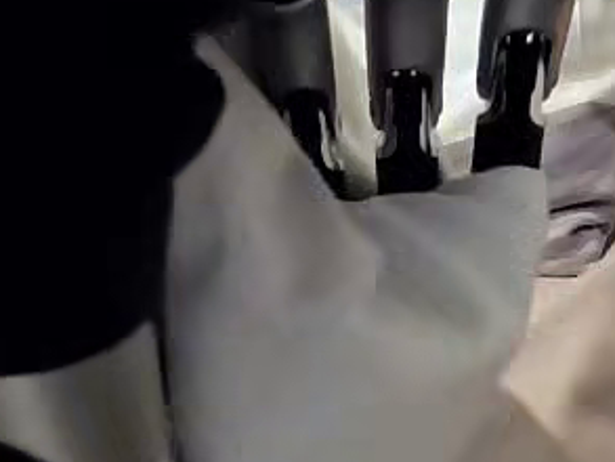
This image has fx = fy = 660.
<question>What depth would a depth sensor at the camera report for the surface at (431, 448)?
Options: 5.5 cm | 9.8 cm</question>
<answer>9.8 cm</answer>
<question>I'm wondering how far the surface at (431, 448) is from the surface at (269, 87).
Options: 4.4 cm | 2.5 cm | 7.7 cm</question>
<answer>7.7 cm</answer>
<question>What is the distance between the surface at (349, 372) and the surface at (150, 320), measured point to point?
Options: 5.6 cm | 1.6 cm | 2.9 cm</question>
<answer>2.9 cm</answer>
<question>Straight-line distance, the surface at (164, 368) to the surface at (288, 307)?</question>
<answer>1.7 cm</answer>
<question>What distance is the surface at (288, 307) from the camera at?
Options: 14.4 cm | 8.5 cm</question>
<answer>8.5 cm</answer>
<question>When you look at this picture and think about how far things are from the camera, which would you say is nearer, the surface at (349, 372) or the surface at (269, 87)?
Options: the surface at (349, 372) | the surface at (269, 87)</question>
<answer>the surface at (349, 372)</answer>
